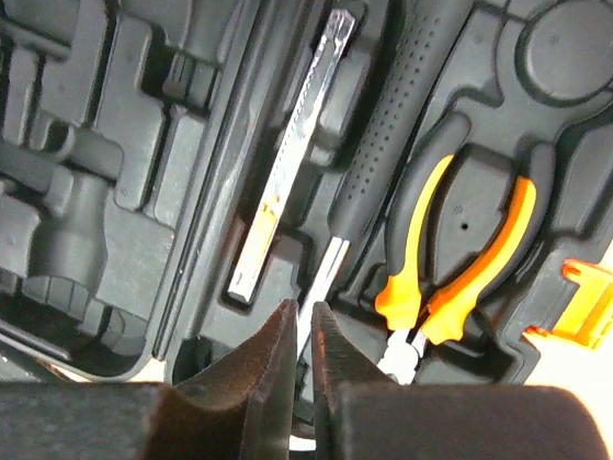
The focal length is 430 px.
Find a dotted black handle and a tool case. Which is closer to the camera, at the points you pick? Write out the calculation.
Dotted black handle: pixel (439, 18), depth: about 15.7 cm
Tool case: pixel (132, 113), depth: about 18.5 cm
Depths: 15.7 < 18.5
Answer: dotted black handle
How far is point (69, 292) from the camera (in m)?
0.234
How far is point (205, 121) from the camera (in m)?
0.182
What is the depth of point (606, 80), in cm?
15.8
